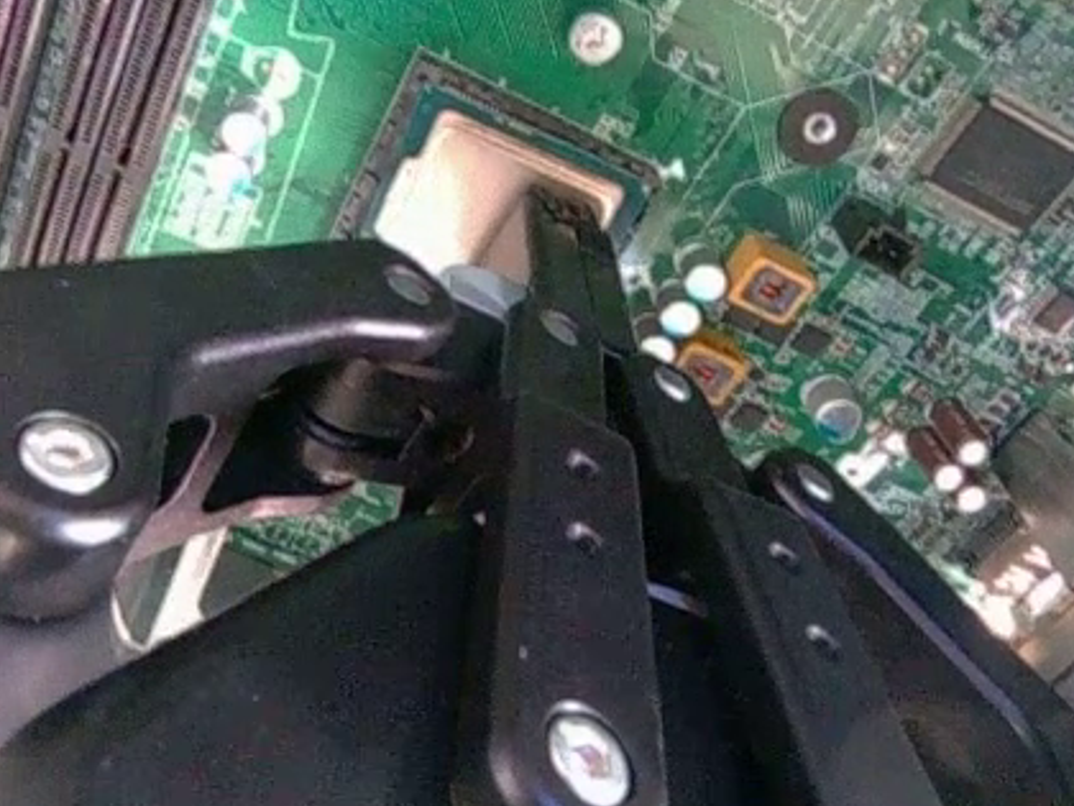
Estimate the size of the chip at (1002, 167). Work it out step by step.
True size ≈ 1.7 cm
Edge pixels: (972, 213), (1036, 117)
Size in pixels = √((1036 − 972)² + (213 − 117)²) = 115 px
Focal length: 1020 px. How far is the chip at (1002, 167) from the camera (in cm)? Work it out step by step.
Distance = focal length × true size ÷ size in pixels = 1020 × 1.7 ÷ 115 = 15.1 cm
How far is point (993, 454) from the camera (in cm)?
18.4
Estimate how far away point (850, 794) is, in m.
0.071
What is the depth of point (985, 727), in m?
0.099
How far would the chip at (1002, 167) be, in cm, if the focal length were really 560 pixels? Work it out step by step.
Distance = focal length × true size ÷ size in pixels = 560 × 1.7 ÷ 115 = 8.3 cm
